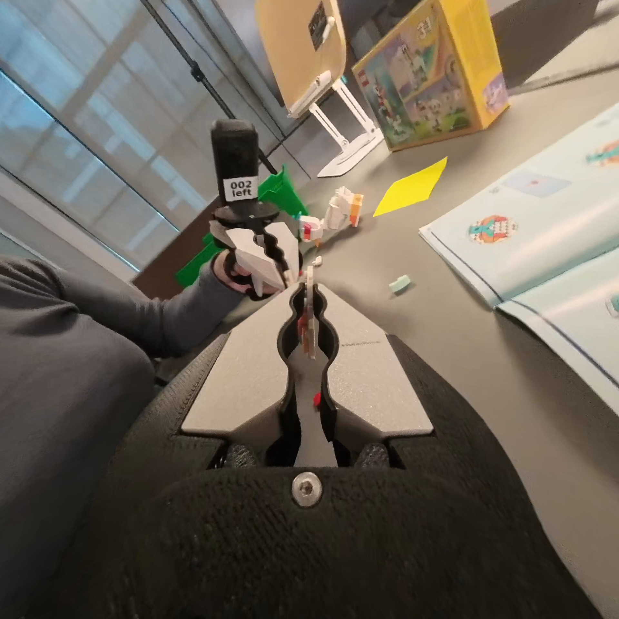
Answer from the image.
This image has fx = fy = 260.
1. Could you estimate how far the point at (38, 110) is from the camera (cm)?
230.1 cm.
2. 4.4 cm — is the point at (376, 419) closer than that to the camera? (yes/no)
No.
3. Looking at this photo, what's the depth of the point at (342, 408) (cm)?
7.0 cm.
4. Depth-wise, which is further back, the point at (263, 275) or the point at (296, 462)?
The point at (263, 275).
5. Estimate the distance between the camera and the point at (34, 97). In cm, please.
225.5 cm.
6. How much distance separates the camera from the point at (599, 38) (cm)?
28.1 cm.
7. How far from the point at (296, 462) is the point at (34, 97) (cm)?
370.9 cm.
